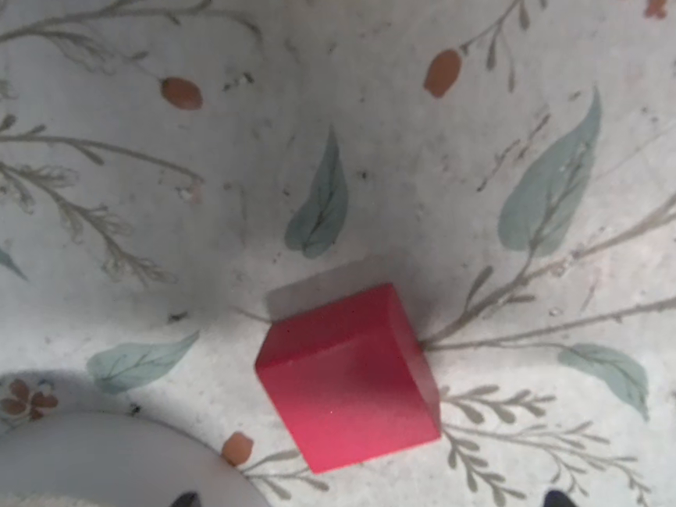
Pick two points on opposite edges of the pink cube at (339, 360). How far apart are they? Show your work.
Physical size: about 3.2 cm
Edge pixels: (320, 306), (374, 458)
Apparent size = sqrt((374 - 320)^2 + (458 - 306)^2) = 161 px
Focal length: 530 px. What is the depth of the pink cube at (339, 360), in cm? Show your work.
Distance from the camera = focal length * physical size / apparent size = 530 * 3.2 / 161 = 10.5 cm
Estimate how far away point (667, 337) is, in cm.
11.3
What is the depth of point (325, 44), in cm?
9.5
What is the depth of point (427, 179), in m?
0.104
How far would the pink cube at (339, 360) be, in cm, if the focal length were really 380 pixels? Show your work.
Distance from the camera = focal length * physical size / apparent size = 380 * 3.2 / 161 = 7.6 cm
